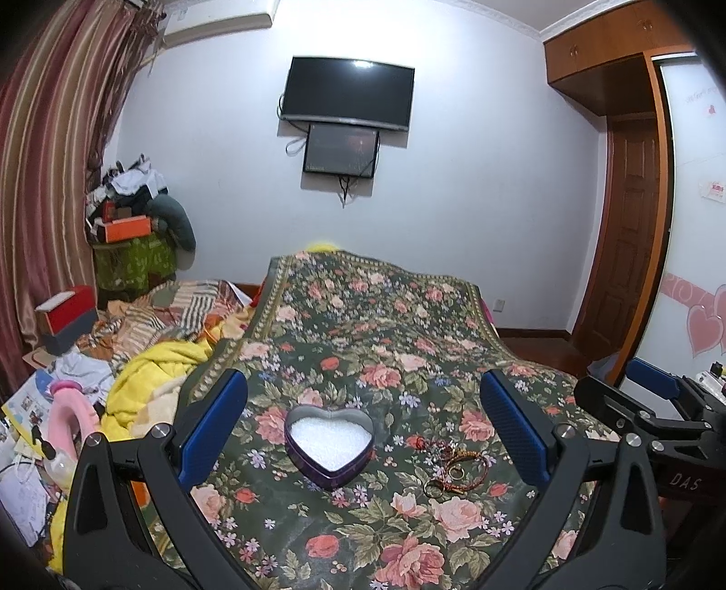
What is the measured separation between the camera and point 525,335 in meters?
1.993

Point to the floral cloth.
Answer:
(363, 327)

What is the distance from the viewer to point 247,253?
162.6 centimetres

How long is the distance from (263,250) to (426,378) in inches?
57.73

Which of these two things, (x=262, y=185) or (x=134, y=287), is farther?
(x=262, y=185)

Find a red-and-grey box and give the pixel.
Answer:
(64, 318)

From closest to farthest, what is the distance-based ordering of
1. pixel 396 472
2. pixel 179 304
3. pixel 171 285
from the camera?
1. pixel 396 472
2. pixel 179 304
3. pixel 171 285

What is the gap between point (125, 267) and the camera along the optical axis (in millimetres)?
1118

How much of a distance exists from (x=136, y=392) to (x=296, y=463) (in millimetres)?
326

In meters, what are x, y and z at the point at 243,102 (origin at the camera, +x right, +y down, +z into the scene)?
(-0.739, -1.162, 1.294)

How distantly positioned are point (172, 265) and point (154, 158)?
767 mm

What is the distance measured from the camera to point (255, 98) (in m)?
1.296

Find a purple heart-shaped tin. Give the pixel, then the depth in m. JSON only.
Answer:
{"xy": [330, 449], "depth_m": 0.258}

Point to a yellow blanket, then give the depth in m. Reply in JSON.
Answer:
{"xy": [154, 377], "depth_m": 0.371}

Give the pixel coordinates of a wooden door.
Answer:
(622, 254)

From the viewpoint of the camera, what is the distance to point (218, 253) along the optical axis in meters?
1.601

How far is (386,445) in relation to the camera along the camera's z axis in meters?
0.304

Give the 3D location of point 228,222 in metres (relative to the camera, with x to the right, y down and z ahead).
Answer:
(-0.843, -0.433, 1.544)

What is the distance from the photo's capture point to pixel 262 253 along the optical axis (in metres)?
1.632

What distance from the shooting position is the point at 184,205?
146.3 centimetres

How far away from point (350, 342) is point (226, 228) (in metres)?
1.418

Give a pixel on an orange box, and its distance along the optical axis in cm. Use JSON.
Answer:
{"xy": [129, 228], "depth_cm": 105.1}

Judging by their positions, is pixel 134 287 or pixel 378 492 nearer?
pixel 378 492
